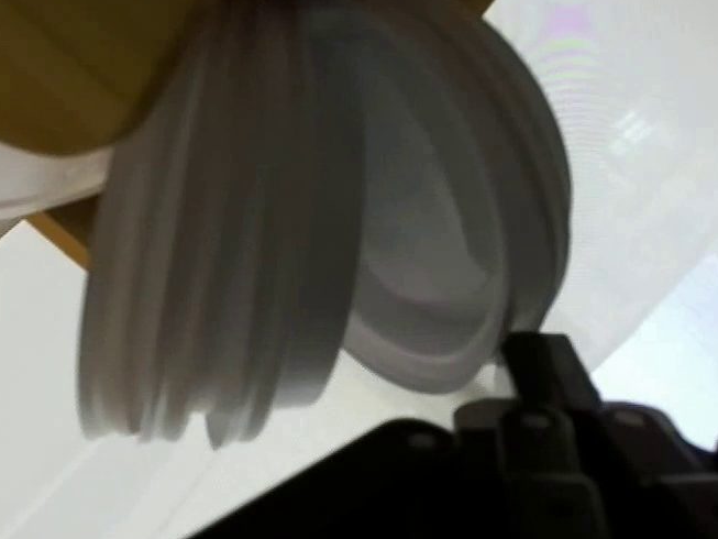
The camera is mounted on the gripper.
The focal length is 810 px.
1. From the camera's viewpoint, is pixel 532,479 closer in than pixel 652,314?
yes
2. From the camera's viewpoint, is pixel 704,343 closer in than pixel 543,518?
no
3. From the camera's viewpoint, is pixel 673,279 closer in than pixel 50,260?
no
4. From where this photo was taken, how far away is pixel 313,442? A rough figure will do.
approx. 89 cm
